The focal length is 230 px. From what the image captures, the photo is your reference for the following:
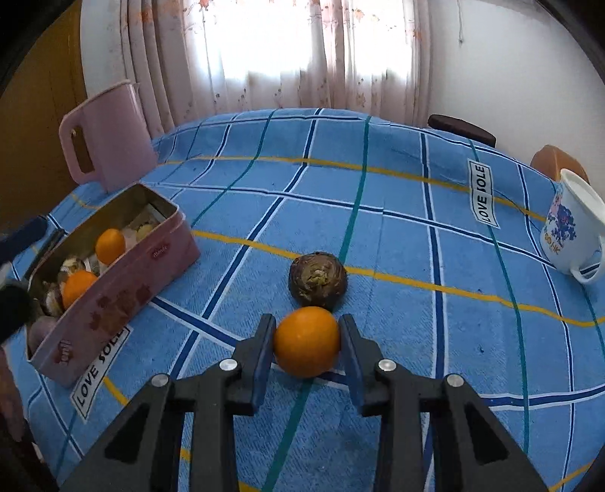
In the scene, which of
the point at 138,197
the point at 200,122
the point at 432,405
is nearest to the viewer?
the point at 432,405

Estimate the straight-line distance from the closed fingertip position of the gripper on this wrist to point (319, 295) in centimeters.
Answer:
1.9

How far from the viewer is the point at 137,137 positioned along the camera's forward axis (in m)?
0.318

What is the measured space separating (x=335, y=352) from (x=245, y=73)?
125.1 centimetres

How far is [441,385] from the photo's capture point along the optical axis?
0.212 feet

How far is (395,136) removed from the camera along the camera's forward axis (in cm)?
25.0

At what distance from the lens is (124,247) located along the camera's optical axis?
192 millimetres

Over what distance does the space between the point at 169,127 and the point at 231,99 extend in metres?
0.322

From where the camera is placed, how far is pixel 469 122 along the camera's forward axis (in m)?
1.482

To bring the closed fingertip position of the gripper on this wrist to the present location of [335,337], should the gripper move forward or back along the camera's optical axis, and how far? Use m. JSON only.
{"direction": "back", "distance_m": 0.021}

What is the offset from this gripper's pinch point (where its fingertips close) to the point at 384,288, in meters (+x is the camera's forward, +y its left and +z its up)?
(0.024, -0.054, 0.017)

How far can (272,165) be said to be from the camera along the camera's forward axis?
0.294 m

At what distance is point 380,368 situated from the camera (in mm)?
73

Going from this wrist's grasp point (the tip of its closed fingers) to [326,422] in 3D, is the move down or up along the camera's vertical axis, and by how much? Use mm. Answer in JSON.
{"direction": "down", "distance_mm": 47}

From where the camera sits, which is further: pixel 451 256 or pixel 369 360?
pixel 451 256

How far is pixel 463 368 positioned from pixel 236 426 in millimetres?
134

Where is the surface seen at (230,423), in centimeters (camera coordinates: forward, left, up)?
(5.5, 2.3, -4.9)

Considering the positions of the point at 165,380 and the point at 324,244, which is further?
the point at 324,244

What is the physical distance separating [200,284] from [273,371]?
0.090 m

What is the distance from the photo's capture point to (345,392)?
0.109 meters

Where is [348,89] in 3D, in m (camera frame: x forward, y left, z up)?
(1.178, -0.281, 1.099)

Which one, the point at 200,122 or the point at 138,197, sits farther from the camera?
the point at 200,122

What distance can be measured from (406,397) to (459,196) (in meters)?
0.255

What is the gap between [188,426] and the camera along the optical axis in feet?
0.321

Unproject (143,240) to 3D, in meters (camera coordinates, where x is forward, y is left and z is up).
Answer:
(0.138, 0.116, 0.014)

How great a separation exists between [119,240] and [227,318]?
0.158m

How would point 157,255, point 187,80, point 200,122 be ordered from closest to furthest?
1. point 157,255
2. point 200,122
3. point 187,80
